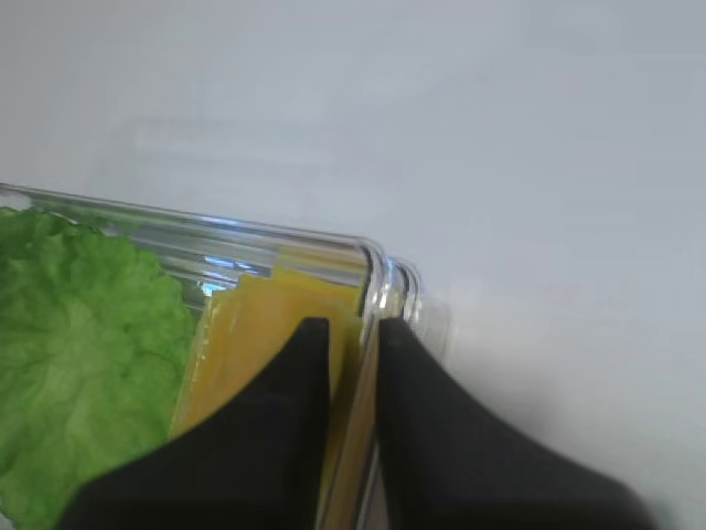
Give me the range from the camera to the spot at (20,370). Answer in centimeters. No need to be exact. It's about 23 centimeters away.
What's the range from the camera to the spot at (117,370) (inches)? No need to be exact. I'd estimate 9 inches.
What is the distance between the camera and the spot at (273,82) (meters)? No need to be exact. The camera is 0.26 meters from the spot at (273,82).
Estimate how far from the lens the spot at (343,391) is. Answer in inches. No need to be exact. Its depth is about 5 inches.
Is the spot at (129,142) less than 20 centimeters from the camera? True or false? false
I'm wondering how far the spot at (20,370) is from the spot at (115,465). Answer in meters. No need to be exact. My estimate is 0.06 meters.
